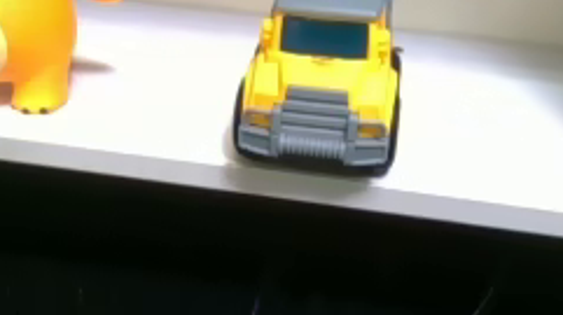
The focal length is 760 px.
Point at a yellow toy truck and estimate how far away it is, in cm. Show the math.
Pixel: (321, 87)
Endpoints: (257, 51), (399, 66)
Size in pixels = √((399 − 257)² + (66 − 51)²) = 143 px
True size ≈ 5.4 cm
Depth = focal length × true size ÷ size in pixels = 760 × 5.4 ÷ 143 = 28.7 cm
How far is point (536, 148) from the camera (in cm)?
33.4
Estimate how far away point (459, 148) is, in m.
0.330
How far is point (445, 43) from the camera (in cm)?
43.7
